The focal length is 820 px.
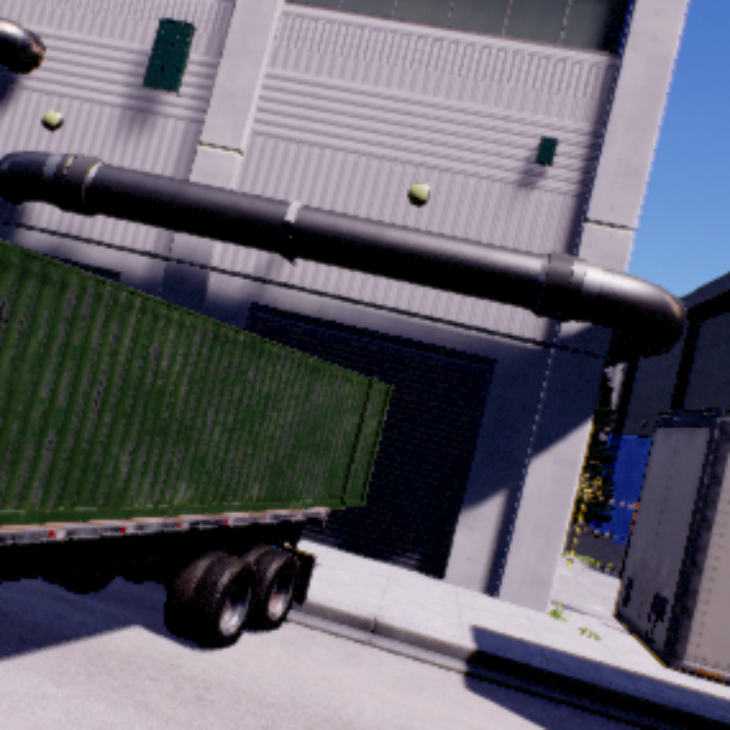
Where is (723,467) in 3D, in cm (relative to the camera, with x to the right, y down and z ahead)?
(385, 110, 924)

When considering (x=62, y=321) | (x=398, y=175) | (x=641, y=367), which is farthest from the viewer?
(x=641, y=367)

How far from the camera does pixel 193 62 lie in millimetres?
17325

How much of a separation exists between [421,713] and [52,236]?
12794 millimetres

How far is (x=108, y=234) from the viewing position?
17179mm

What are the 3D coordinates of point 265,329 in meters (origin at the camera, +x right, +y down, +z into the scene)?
(-2.13, -0.76, 17.04)

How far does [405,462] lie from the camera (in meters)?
16.6

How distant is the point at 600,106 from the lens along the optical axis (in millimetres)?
16563

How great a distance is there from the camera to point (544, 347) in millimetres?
16247

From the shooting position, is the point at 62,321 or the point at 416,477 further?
the point at 416,477

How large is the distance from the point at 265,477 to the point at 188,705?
337 centimetres

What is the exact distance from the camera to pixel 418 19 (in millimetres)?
17125

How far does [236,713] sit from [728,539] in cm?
549

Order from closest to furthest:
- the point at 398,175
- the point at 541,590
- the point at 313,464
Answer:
the point at 313,464, the point at 541,590, the point at 398,175

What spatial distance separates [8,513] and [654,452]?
851 cm

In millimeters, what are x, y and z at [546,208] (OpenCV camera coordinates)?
(3547, -3107, 16480)

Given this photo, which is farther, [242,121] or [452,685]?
[242,121]

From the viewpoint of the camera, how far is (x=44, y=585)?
10.0 m

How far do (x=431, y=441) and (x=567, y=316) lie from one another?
369 cm

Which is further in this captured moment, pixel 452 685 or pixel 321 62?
pixel 321 62

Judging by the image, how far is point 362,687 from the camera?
9.54 m

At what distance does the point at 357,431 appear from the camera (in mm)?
13301

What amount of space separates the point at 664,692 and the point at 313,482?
5755 mm
